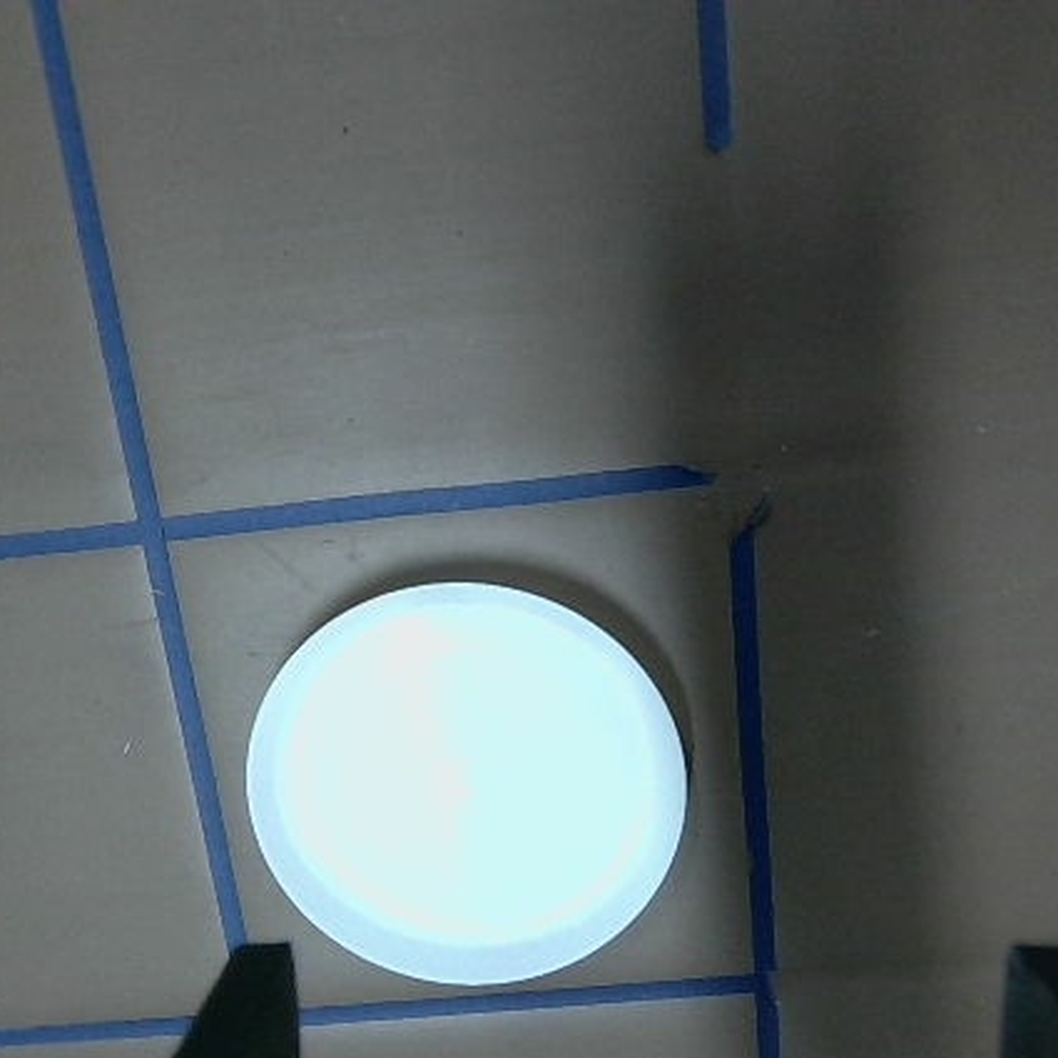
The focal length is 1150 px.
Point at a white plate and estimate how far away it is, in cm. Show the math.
Pixel: (464, 760)
Opposite edges: (247, 782), (685, 782)
Apparent size = 685 - 247 = 438 px
Actual size ≈ 18.3 cm
Depth = focal length * actual size / apparent size = 1150 * 18.3 / 438 = 48.0 cm
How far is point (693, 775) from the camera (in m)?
0.49
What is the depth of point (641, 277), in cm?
43.0
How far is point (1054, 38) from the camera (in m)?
0.40
